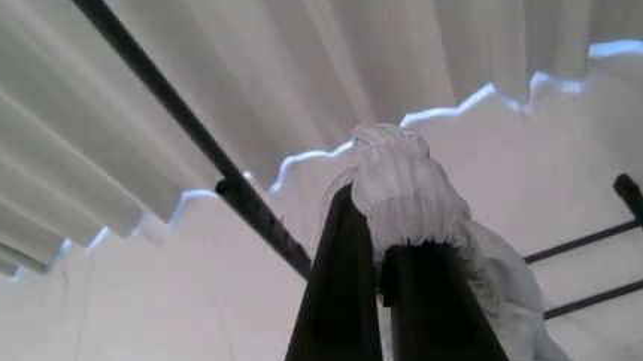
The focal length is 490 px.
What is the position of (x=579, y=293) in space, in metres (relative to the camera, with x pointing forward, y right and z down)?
(1.093, 0.602, 0.262)

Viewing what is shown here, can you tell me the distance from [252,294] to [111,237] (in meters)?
0.65

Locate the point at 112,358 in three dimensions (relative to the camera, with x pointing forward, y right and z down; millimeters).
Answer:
(1438, -631, 540)

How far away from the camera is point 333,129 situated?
4.970 ft

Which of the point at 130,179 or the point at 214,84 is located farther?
the point at 130,179

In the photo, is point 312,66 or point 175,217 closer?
point 312,66

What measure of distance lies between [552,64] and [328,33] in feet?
2.21

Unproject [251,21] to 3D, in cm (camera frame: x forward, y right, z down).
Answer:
(118.6, -16.7, -38.1)

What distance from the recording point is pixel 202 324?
4.590 ft

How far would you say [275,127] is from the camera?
4.901 feet

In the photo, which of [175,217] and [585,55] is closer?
[585,55]

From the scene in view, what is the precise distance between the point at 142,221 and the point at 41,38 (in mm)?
721

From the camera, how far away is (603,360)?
3.288ft

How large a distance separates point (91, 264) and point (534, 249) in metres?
1.42

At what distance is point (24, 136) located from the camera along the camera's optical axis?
1.32 metres

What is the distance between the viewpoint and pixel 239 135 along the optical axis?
1.43 meters

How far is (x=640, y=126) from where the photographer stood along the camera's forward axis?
50.24 inches

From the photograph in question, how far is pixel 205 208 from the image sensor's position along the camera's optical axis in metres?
1.64

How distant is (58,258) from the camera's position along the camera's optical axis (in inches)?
68.73

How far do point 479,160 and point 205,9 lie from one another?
0.84 metres

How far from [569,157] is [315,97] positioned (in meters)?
0.72
